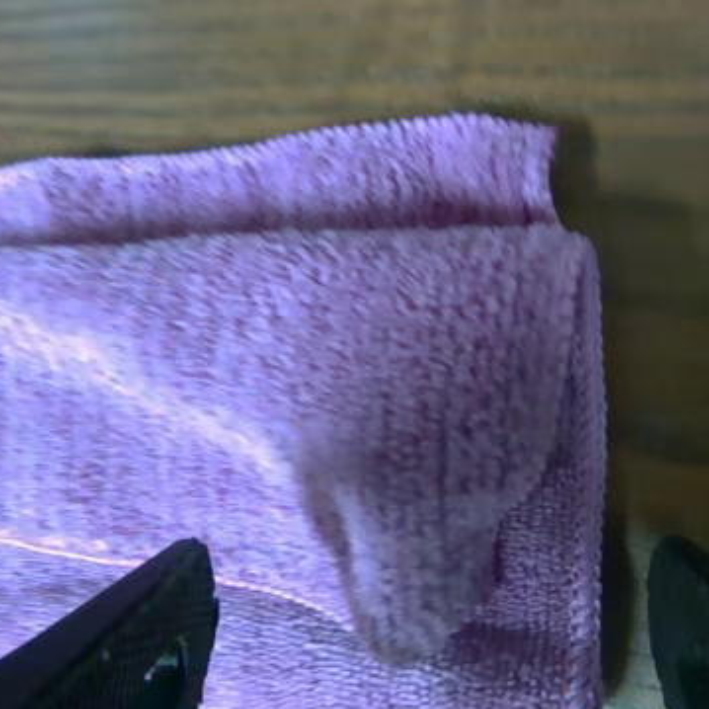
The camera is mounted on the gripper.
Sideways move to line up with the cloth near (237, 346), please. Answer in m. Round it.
0.03 left
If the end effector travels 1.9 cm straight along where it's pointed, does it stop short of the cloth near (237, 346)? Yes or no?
yes
